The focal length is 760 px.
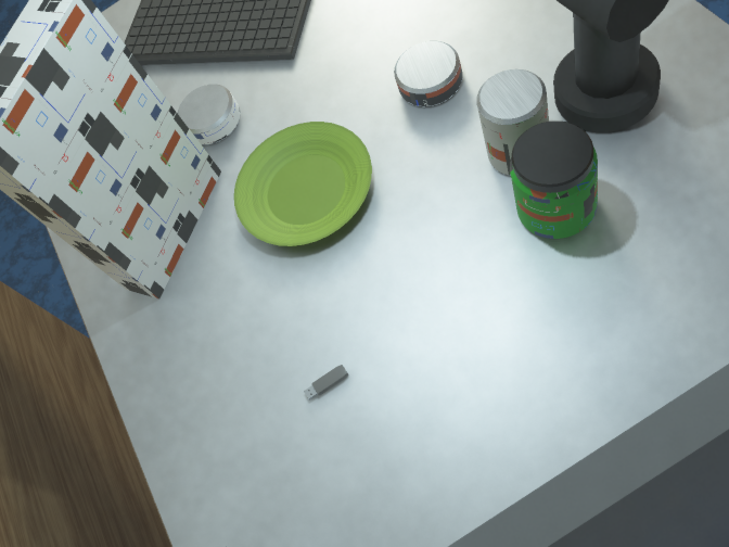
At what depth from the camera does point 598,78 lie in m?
0.864

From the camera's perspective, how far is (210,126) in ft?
3.399

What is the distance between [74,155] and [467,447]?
50.9cm

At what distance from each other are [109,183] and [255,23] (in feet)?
1.347

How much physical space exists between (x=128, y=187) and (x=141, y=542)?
2.929ft

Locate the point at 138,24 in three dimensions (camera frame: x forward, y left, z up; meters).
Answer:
(1.198, 0.359, 0.395)

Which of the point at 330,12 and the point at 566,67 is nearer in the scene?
the point at 566,67

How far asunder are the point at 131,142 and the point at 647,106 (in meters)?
0.589

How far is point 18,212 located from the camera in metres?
2.241

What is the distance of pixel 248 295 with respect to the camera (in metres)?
0.941

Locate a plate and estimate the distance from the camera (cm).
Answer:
(303, 183), 99.0 cm

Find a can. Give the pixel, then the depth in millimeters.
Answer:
(429, 73), 975 millimeters

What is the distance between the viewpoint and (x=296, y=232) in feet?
3.119

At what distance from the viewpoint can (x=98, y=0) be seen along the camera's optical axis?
101.75 inches

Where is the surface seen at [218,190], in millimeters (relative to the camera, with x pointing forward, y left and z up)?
(1027, 198, 112)

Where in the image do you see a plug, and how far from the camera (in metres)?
(327, 382), 0.854 metres

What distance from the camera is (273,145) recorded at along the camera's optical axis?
3.325 ft

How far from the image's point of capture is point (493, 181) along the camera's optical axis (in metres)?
0.922

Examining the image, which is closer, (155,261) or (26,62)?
(26,62)

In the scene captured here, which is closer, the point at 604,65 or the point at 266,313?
the point at 604,65
